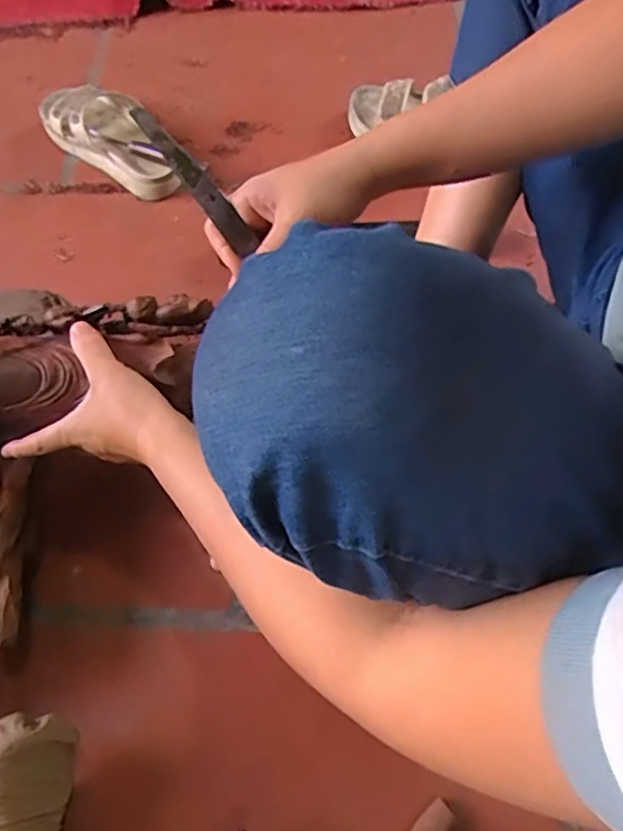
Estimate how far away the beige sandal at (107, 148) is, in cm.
81.2
